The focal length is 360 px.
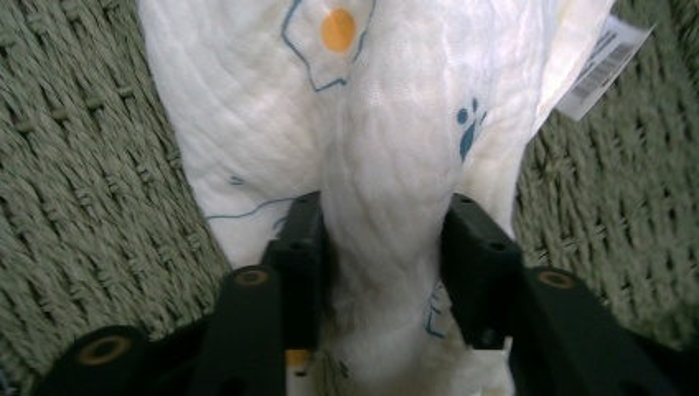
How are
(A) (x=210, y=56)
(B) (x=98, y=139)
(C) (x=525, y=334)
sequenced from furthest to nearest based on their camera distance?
1. (B) (x=98, y=139)
2. (A) (x=210, y=56)
3. (C) (x=525, y=334)

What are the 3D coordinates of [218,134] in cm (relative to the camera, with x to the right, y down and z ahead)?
(-3.3, -1.6, 9.1)

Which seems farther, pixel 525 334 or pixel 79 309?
pixel 79 309

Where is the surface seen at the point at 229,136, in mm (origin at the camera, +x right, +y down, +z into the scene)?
(-30, -16, 91)

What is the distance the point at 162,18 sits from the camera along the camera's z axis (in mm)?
86

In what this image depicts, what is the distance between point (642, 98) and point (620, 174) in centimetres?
2.7

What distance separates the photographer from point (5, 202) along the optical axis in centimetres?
11.1

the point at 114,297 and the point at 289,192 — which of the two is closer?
the point at 289,192

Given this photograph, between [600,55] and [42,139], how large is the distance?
179 millimetres

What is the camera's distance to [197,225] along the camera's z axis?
0.12 meters

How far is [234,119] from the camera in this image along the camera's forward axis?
9.0 cm

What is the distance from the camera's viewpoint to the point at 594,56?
0.12 metres

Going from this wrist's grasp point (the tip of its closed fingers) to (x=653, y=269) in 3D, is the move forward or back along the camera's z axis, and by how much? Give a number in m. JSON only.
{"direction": "forward", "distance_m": 0.019}

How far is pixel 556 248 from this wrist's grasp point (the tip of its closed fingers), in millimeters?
68

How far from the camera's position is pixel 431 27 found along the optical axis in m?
0.07

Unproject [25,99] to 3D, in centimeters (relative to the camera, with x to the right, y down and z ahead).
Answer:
(-9.6, -2.9, 10.6)

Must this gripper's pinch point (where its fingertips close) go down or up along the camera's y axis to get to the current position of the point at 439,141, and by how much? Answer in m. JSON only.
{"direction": "up", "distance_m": 0.019}

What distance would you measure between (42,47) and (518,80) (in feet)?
0.44

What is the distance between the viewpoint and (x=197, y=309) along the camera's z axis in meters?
0.12

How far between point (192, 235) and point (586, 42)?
0.13 metres

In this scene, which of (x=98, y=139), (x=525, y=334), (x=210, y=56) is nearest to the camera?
(x=525, y=334)

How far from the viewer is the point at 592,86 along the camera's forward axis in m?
0.12

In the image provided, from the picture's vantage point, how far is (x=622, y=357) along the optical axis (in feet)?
0.16

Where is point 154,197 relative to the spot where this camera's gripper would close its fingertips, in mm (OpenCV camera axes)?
(-72, -8, 1)
